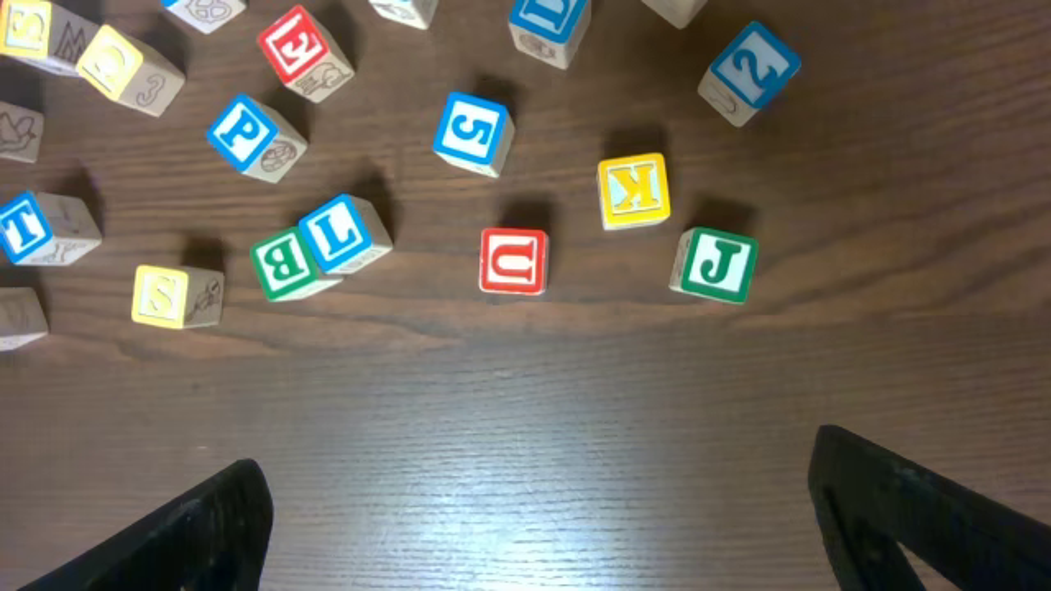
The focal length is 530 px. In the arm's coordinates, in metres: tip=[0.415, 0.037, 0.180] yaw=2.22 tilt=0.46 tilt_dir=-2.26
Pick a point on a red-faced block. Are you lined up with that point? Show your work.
Red-faced block: at (513, 273)
Where the gripper would land: (562, 368)
Error right in the image ≈ -0.022 m
Error up in the image ≈ 0.048 m
Image right, in the arm's axes = (cos(yaw), sin(yaw)) = (cos(2.22), sin(2.22)) = (-0.605, 0.797)
Image up, in the arm's axes = (-sin(yaw), cos(yaw)) = (-0.797, -0.605)
Move = error right · image right + error up · image up = -0.022 · (-0.605, 0.797) + 0.048 · (-0.797, -0.605) = (-0.025, -0.047) m
New position = tip + move = (0.415, 0.037) + (-0.025, -0.047) = (0.390, -0.010) m
Distance to move = √((-0.025)² + (-0.047)²) = 0.053 m
Lined up (within 0.02 m)? 0.053 ≥ 0.02, so no
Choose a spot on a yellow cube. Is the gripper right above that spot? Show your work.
Yellow cube: at (633, 178)
Where the gripper would land: (562, 368)
Error right in the image ≈ 0.033 m
Error up in the image ≈ 0.092 m
Image right, in the arm's axes = (cos(yaw), sin(yaw)) = (cos(2.22), sin(2.22)) = (-0.605, 0.797)
Image up, in the arm's axes = (-sin(yaw), cos(yaw)) = (-0.797, -0.605)
Move = error right · image right + error up · image up = 0.033 · (-0.605, 0.797) + 0.092 · (-0.797, -0.605) = (-0.093, -0.029) m
New position = tip + move = (0.415, 0.037) + (-0.093, -0.029) = (0.322, 0.008) m
Distance to move = √((-0.093)² + (-0.029)²) = 0.097 m
Lined up (within 0.02 m)? 0.097 ≥ 0.02, so no
